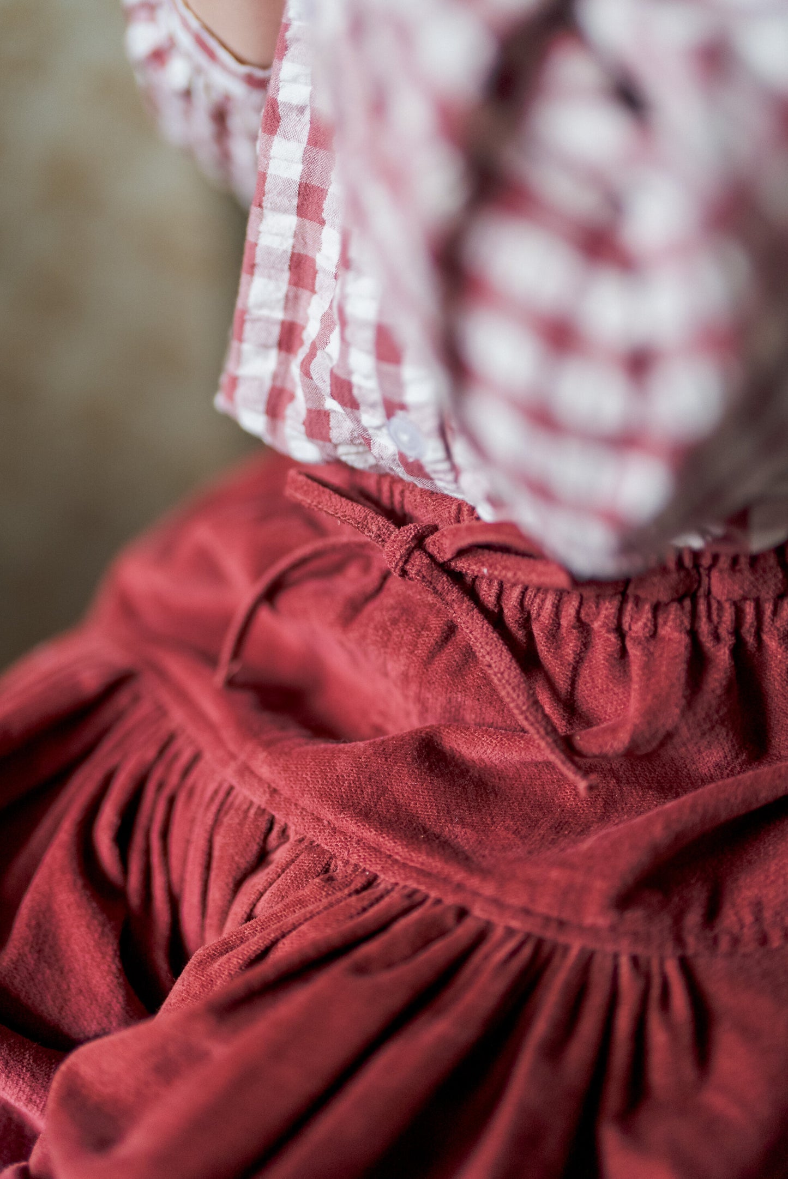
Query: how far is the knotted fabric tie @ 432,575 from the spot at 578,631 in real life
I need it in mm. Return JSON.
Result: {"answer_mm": 41}
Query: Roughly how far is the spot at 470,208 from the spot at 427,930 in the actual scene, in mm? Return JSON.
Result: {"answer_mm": 168}
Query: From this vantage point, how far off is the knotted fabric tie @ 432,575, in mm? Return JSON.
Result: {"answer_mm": 323}
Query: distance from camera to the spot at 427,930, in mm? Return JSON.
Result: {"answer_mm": 300}
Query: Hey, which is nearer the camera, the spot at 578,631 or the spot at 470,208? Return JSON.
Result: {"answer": "spot at 470,208"}
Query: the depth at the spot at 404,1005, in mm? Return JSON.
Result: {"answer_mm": 285}
